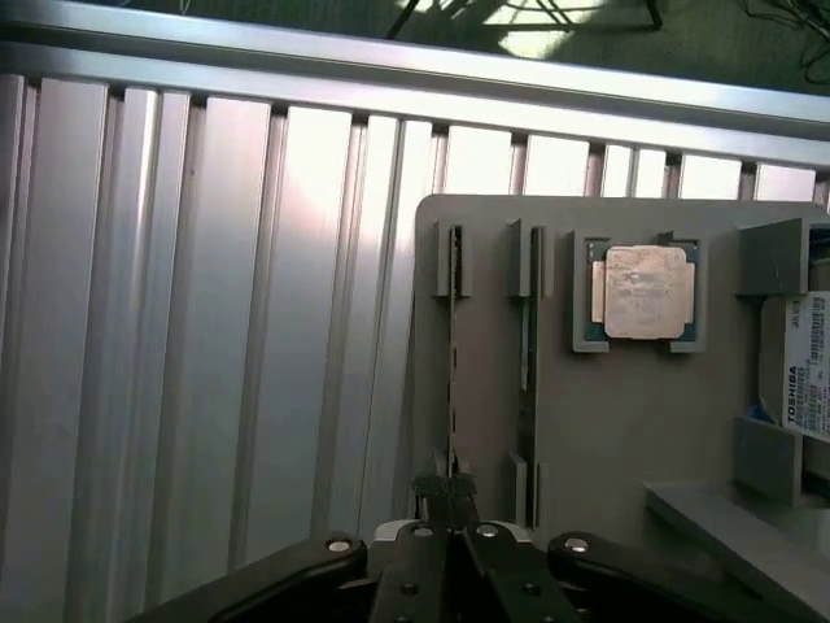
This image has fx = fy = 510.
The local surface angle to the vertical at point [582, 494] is 89 deg.
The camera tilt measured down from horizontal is 88 deg.
